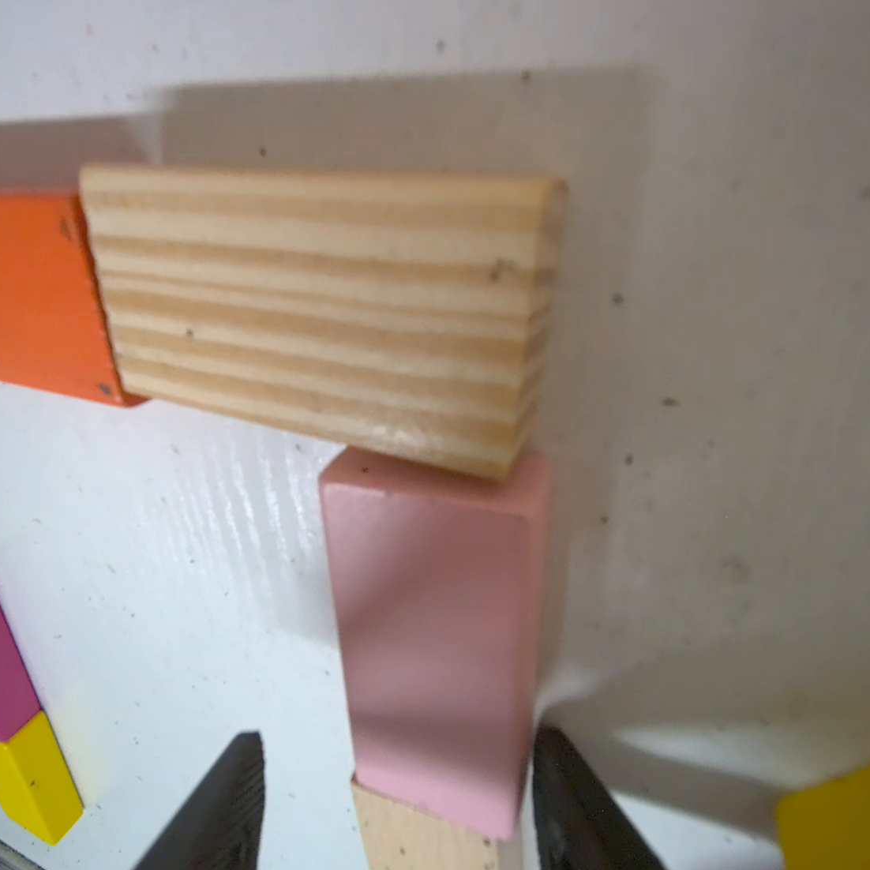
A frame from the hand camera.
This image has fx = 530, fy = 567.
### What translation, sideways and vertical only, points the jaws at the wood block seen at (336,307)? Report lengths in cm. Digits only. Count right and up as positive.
(-0.7, 7.6)

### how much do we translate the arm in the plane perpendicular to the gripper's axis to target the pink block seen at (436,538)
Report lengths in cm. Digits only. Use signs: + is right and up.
(0.5, 5.1)

